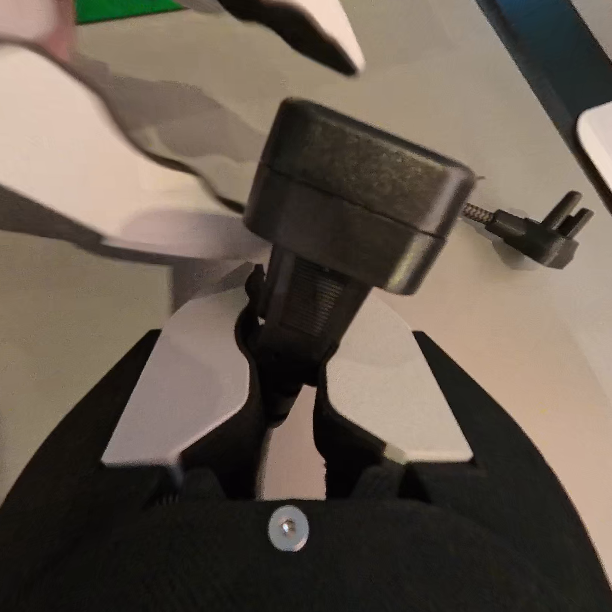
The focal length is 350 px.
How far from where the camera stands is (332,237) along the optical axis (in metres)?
0.061

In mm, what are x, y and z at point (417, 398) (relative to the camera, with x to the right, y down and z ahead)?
(24, 20, 77)

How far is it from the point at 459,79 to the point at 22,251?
319 millimetres

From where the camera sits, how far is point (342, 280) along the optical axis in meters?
0.071

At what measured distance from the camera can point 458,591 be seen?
4.7 centimetres

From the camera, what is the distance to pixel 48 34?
8.0cm

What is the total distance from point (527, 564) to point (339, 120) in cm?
7.2

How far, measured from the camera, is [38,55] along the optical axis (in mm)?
63

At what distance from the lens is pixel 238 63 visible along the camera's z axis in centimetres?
21.8

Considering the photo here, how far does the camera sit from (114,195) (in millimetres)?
77

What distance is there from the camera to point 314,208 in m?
0.059

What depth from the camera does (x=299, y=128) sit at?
0.056 meters

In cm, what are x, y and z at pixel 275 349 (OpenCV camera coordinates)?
(-0.8, 1.1, 8.9)

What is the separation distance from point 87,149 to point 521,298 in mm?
257

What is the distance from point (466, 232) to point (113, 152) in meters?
0.224

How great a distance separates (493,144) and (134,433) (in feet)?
0.991

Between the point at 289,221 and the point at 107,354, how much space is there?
0.476ft

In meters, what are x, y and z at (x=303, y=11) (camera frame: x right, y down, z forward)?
(-0.001, -0.080, 0.089)
